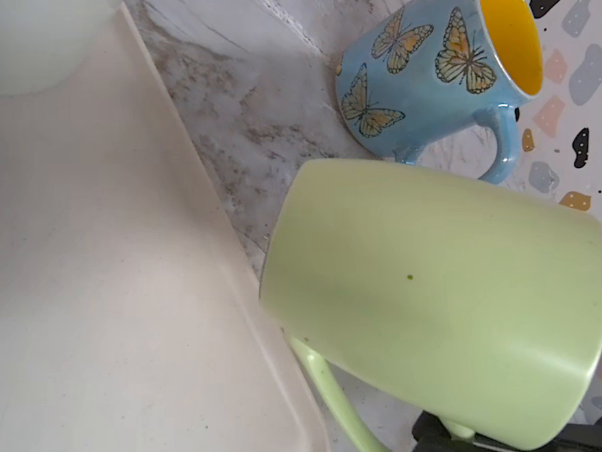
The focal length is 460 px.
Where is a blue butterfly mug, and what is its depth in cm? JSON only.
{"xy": [446, 69], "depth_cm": 26.0}
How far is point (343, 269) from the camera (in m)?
0.137
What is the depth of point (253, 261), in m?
0.249
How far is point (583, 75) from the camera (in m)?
0.524
